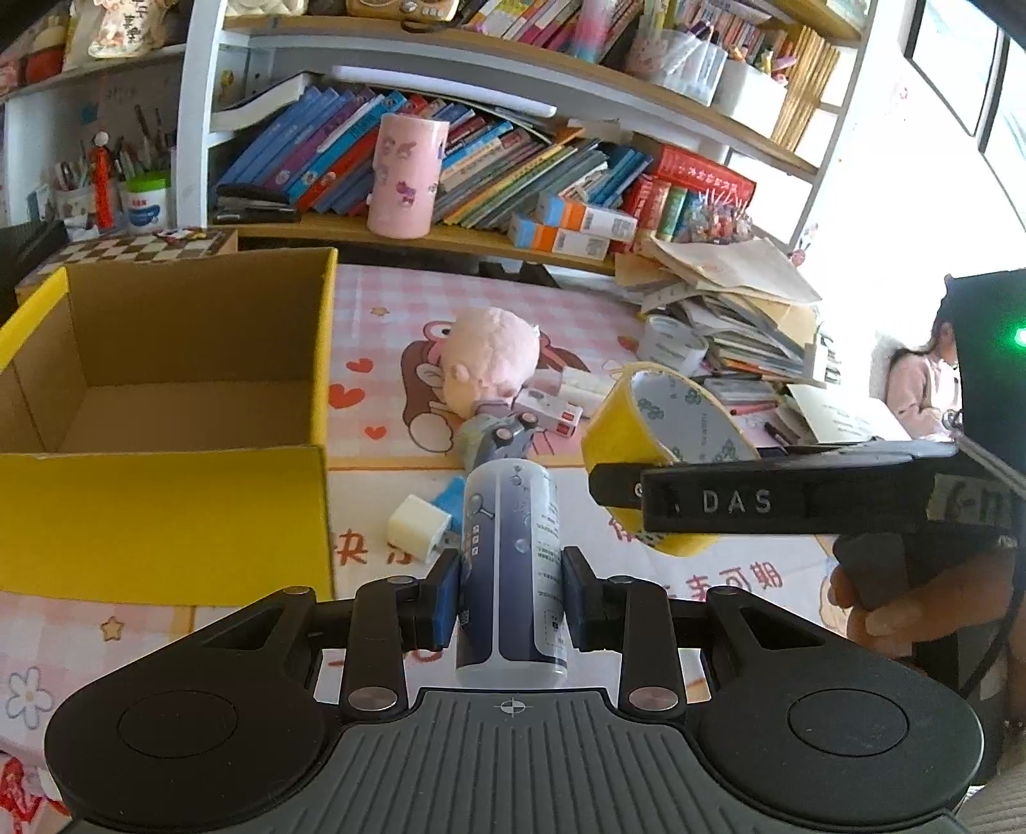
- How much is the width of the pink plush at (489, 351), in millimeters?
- 70 millimeters
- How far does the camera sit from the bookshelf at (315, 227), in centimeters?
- 54.3 centimeters
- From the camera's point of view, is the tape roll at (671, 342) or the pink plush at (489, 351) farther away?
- the tape roll
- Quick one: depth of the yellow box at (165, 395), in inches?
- 12.1 inches
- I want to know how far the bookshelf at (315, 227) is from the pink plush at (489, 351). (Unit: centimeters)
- 38.0 centimeters
